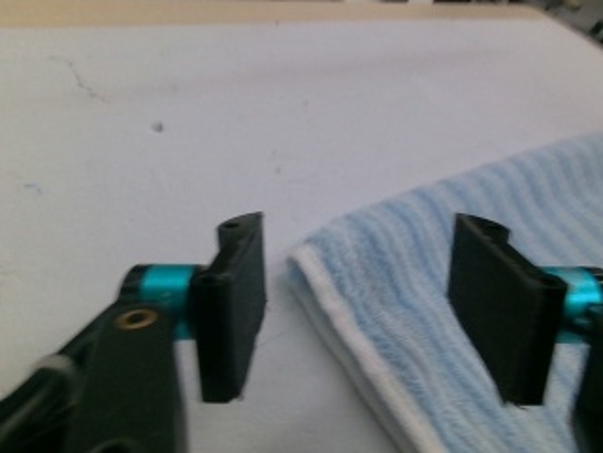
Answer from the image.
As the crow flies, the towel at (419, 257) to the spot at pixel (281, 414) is 8.7 centimetres.
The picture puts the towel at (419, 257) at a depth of 17.3 centimetres.
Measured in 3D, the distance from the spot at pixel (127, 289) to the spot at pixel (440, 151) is 20.2 centimetres.
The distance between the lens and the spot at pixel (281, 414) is 12.2 centimetres.
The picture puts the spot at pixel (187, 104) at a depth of 20.7 centimetres.
